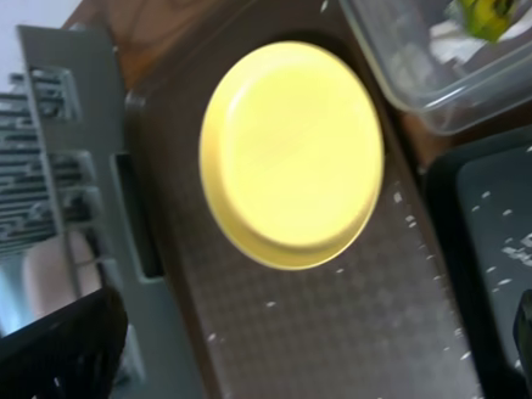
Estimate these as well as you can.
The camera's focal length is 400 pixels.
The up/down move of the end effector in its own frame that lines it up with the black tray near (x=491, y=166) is 2.8 centimeters down.
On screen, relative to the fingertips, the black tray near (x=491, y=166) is higher.
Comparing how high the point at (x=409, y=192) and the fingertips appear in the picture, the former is higher.
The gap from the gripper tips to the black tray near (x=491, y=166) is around 20.2 centimeters.
